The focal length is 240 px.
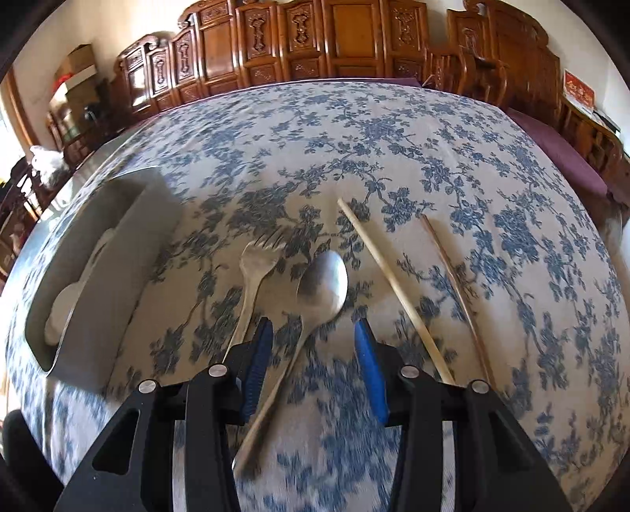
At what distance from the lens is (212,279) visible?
16.5 centimetres

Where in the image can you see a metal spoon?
(325,283)

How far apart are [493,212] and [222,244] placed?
0.241 m

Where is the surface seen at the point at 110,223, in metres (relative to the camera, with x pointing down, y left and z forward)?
(-0.051, 0.246, 0.214)

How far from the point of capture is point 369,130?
272mm

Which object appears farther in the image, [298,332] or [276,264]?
[276,264]

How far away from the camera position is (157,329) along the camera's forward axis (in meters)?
0.147

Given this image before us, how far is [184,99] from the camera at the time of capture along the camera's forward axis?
3.460 ft

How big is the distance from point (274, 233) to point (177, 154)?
269 mm

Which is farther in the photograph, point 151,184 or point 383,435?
point 151,184

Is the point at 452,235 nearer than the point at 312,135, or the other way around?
the point at 452,235

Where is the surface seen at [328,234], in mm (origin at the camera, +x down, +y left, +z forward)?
(-23, -11, 176)

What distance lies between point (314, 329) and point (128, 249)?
154 millimetres

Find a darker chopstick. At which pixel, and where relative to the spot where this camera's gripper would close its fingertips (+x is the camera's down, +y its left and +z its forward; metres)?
(453,276), offset (-0.030, -0.093, 0.016)

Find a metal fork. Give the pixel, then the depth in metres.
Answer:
(252,268), 0.164 metres

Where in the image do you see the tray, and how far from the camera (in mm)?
[118, 252], 139 mm

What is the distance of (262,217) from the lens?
195mm

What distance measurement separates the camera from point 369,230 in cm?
17.5

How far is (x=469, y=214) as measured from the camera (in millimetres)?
175

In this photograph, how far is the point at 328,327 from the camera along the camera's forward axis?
137mm

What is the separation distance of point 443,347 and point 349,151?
21.5 centimetres

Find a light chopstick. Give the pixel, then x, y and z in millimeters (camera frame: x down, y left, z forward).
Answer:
[396, 285], at (12, -51, 144)
